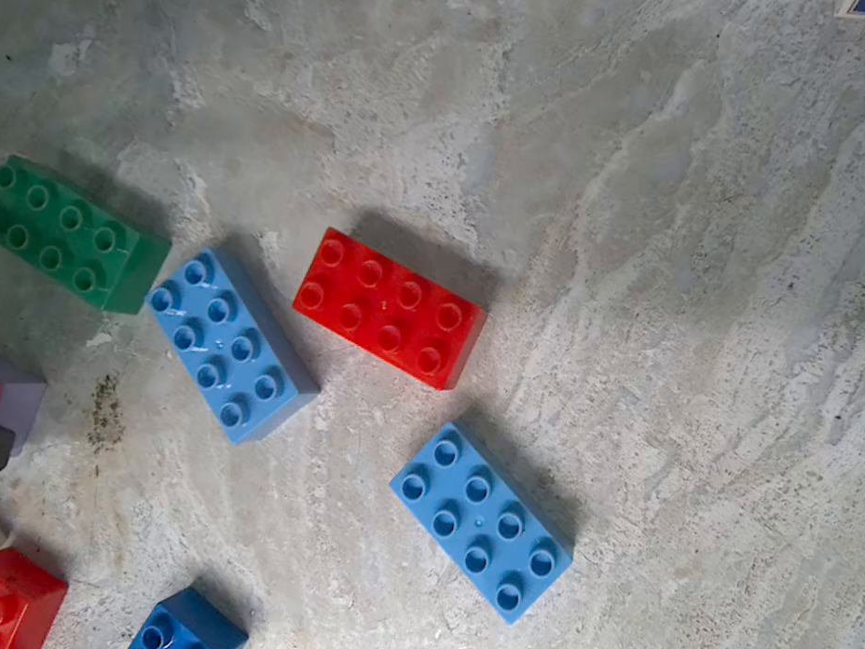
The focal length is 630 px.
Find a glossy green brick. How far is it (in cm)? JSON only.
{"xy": [39, 215], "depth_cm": 24.1}
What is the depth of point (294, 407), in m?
0.237
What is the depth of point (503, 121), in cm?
24.0
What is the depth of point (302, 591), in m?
0.244
